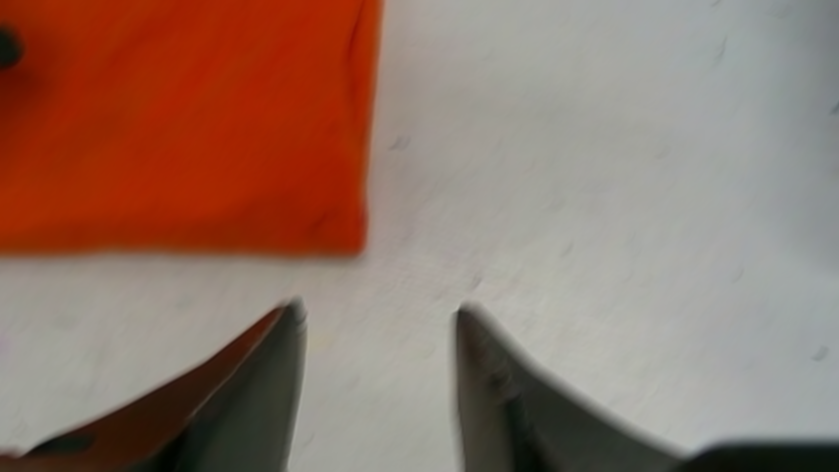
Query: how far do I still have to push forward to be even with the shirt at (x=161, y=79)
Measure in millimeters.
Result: 185 millimetres
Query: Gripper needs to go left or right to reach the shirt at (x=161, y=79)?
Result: Left
